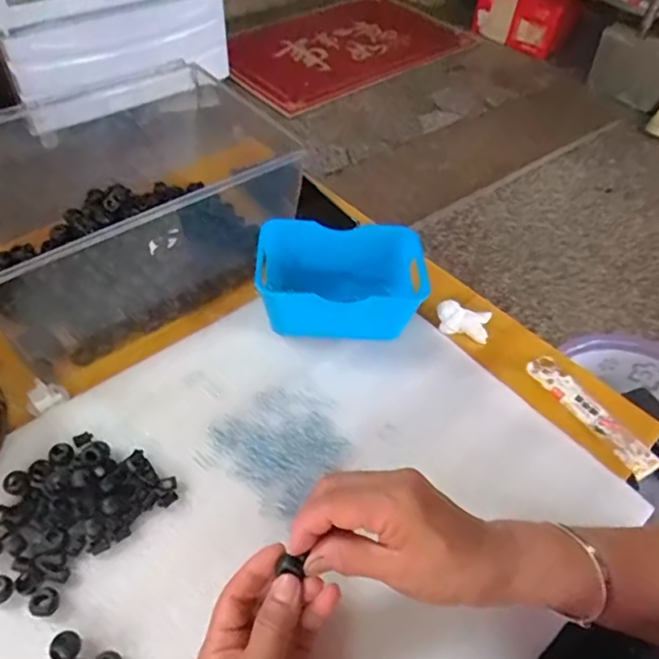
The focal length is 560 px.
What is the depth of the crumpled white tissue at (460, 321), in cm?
55.9
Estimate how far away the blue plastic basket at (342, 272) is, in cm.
53.0
